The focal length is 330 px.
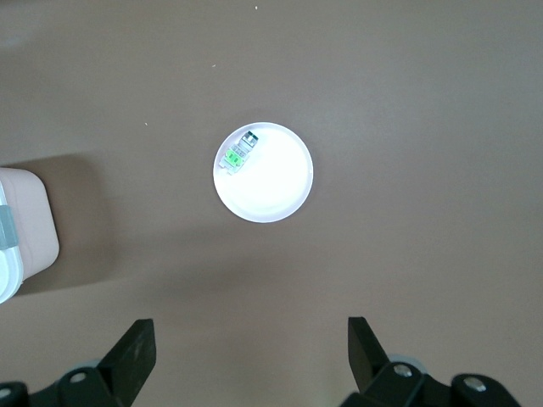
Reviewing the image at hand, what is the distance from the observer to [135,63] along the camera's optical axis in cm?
60.4

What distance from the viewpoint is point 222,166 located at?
610 millimetres

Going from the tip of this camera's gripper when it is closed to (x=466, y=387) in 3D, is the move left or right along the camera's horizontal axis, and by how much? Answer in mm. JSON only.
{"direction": "right", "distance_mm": 66}

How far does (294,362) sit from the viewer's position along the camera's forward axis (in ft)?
2.17

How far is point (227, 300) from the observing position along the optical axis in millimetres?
650

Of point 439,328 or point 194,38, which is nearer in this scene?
point 194,38

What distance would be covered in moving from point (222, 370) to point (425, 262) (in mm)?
461

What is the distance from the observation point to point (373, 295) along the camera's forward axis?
644 millimetres

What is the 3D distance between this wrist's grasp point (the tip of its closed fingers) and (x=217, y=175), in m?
0.47

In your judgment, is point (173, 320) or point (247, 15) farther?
point (173, 320)

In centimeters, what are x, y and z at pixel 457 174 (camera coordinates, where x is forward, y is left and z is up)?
(61.6, -34.8, 5.8)

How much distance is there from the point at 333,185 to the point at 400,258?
19.4 cm

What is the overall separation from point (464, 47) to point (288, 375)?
714 mm

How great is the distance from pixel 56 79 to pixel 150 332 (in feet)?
2.11

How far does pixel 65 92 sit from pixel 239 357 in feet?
2.02

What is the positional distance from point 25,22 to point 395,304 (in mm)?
879

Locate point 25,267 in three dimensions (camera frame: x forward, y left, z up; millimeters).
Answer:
(523, 400, -101)

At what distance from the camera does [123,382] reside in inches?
4.69

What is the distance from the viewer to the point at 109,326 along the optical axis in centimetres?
66.1

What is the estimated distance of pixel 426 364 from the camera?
2.157 feet

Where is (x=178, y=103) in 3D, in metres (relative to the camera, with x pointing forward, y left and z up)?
(0.611, 0.177, 0.189)

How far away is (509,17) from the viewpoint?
1.918ft

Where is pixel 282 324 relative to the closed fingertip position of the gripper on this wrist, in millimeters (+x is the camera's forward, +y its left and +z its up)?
(490, -30, -179)

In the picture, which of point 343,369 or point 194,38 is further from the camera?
point 343,369

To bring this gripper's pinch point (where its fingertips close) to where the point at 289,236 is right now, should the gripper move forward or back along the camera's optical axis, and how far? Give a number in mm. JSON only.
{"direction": "forward", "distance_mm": 471}
